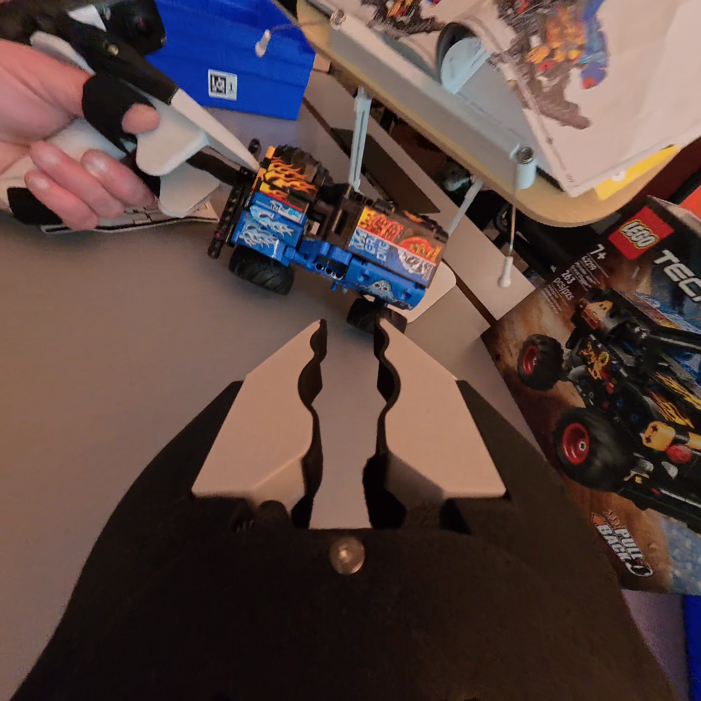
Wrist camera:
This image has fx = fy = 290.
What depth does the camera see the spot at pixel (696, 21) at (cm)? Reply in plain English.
16.2 cm or so.
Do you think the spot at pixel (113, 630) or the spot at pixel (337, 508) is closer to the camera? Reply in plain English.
The spot at pixel (113, 630), it seems.
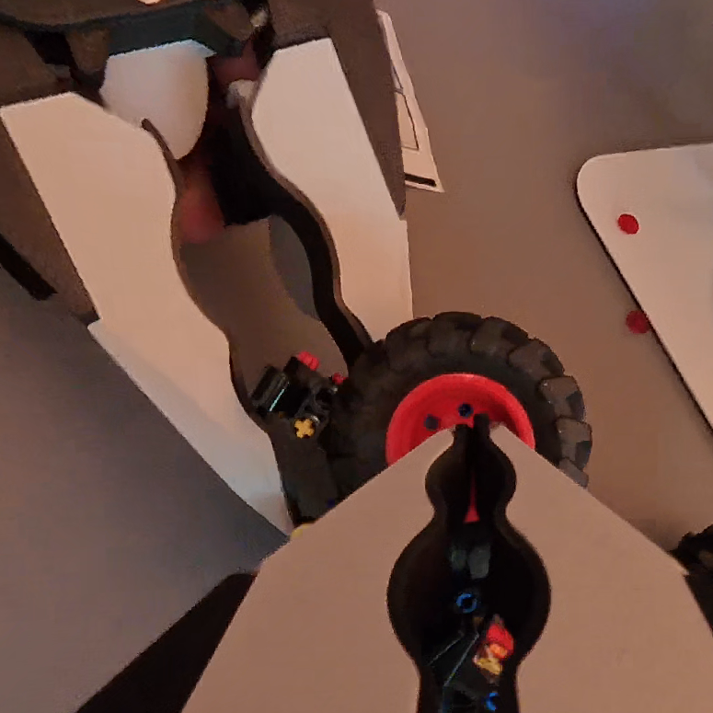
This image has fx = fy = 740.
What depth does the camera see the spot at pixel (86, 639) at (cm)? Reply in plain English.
20.9 cm or so.
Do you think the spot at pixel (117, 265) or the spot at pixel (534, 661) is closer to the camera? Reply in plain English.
The spot at pixel (534, 661), it seems.
